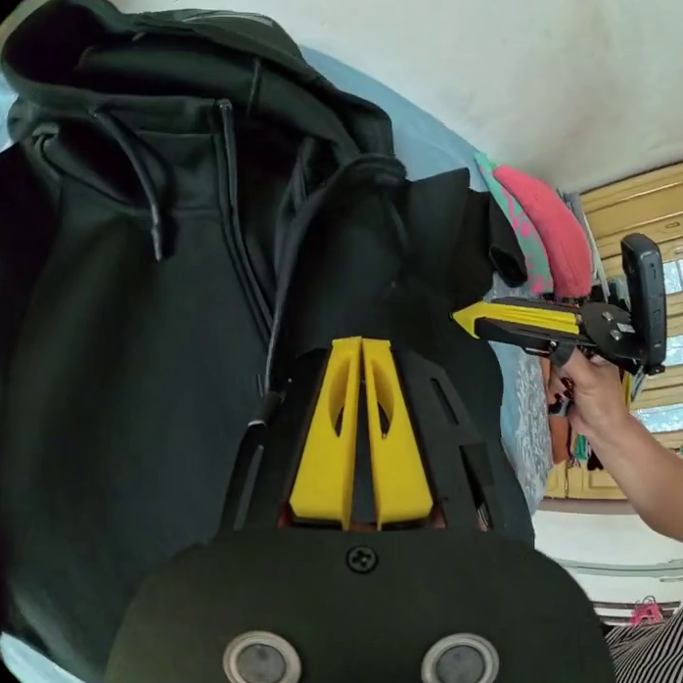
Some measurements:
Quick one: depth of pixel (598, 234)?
Depth: 88 centimeters.

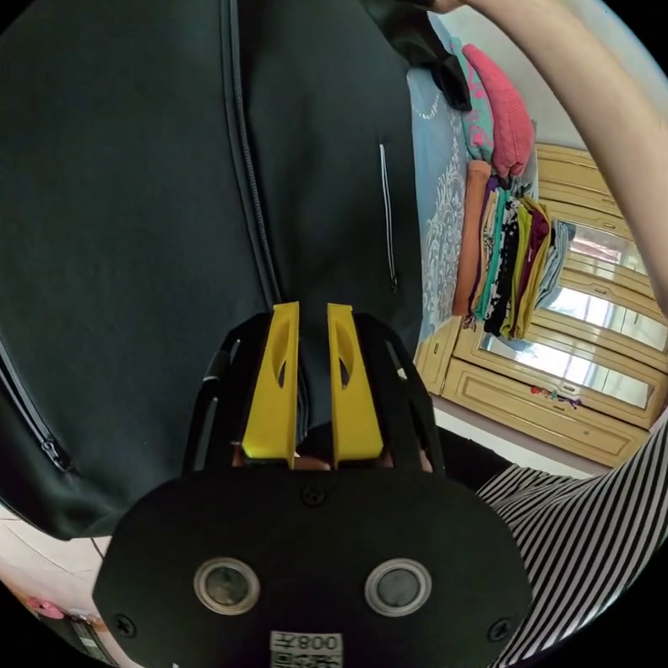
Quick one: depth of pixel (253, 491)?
Depth: 5 centimeters.

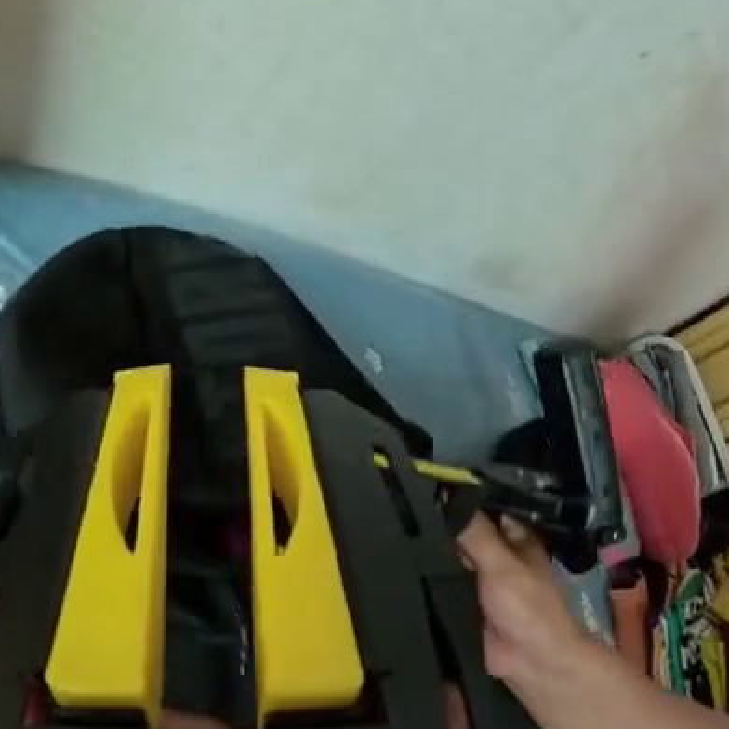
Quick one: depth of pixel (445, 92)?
Depth: 51 centimeters.

